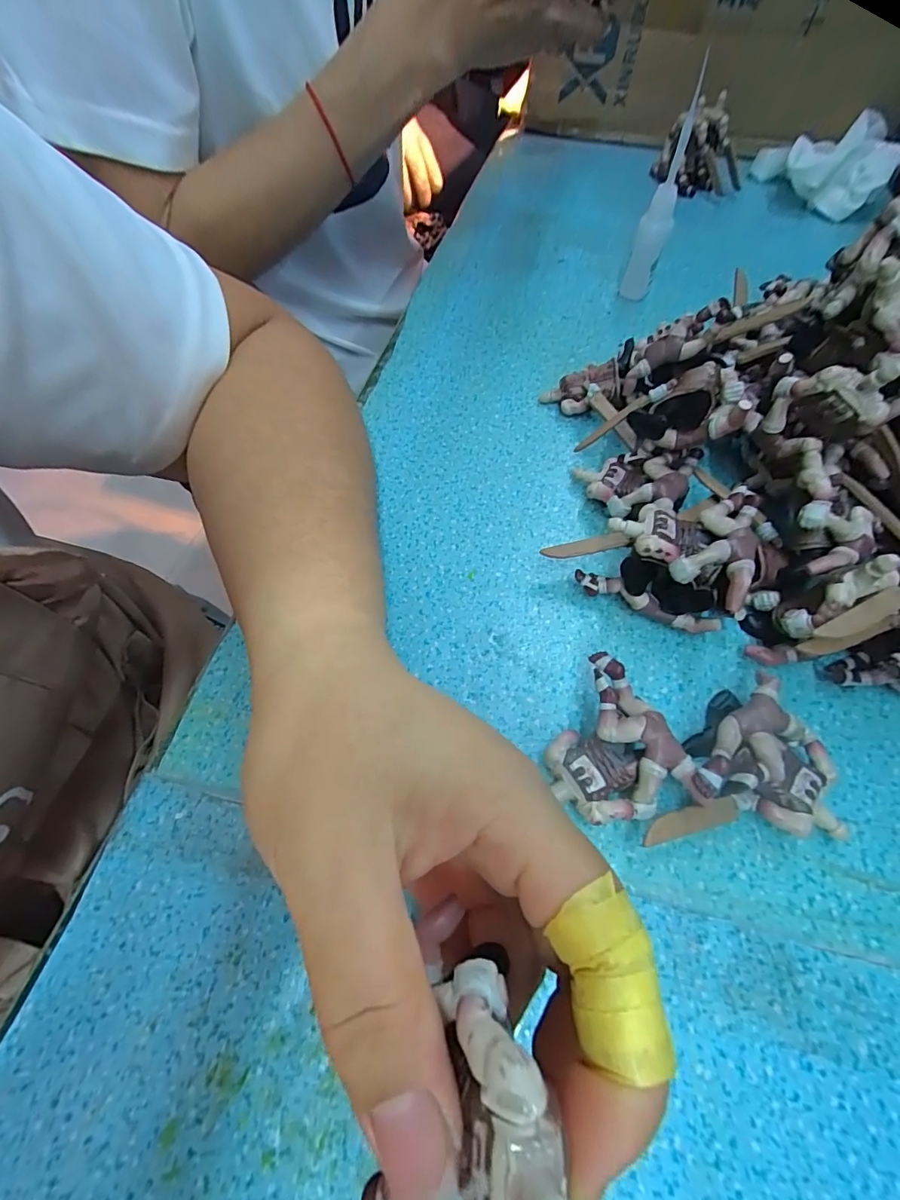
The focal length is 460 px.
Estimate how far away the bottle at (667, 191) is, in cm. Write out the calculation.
Edge pixels: (708, 56), (619, 295)
Real size ≈ 17.3 cm
Size in the image = √((708 − 619)² + (295 − 56)²) = 255 px
Distance = focal length × real size ÷ size in the image = 460 × 17.3 ÷ 255 = 31.2 cm
